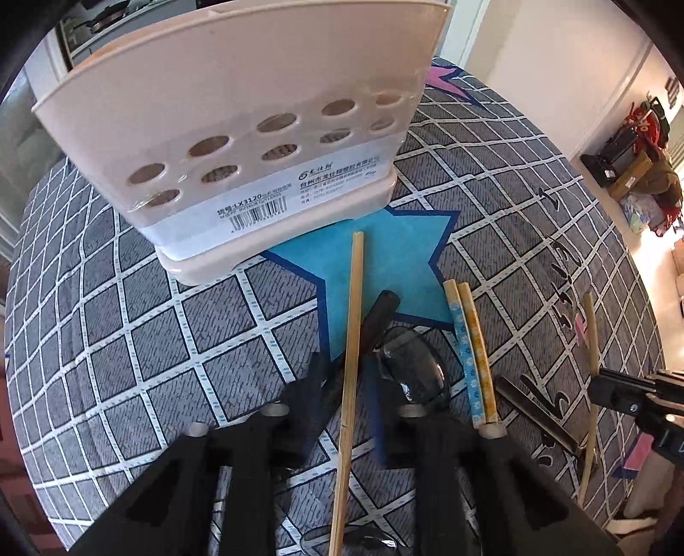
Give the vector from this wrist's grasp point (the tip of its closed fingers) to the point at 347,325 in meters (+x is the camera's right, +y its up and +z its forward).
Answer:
(0.002, 0.018, 0.002)

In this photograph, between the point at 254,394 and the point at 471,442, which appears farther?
the point at 254,394

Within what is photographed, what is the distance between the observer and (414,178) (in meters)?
0.178

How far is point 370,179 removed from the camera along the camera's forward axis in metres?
0.138

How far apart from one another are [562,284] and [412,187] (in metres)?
0.144

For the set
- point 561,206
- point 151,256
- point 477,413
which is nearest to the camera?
point 477,413

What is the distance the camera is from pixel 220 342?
0.126m

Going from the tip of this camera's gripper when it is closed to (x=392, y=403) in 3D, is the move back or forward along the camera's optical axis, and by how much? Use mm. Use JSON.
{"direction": "back", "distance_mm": 47}

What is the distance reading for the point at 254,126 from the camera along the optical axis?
0.236ft

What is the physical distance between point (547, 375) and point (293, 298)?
0.172 meters

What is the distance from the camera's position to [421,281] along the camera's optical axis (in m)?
0.148

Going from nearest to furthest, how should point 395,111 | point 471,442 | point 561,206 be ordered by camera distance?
point 471,442 → point 395,111 → point 561,206

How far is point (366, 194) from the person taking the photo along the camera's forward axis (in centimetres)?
14.4

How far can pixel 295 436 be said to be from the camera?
7.2cm

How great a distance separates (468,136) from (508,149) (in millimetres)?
52

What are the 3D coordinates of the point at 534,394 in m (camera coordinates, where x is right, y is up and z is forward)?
(0.121, -0.065, 0.128)

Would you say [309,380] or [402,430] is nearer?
[402,430]

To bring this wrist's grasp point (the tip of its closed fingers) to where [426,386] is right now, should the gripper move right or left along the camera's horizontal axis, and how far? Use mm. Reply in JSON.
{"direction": "right", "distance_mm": 43}

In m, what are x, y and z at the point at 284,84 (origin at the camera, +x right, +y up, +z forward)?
(-0.019, 0.064, 0.061)

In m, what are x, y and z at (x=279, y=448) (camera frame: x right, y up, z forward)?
(-0.019, -0.045, 0.065)

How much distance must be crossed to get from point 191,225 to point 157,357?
0.079 meters

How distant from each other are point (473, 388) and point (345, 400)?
69 mm

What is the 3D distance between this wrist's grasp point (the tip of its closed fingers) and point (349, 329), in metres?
0.017

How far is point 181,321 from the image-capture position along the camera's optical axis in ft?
0.418

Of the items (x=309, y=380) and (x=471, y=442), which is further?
(x=309, y=380)

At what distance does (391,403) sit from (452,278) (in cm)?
9.4

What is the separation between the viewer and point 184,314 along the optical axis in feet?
0.423
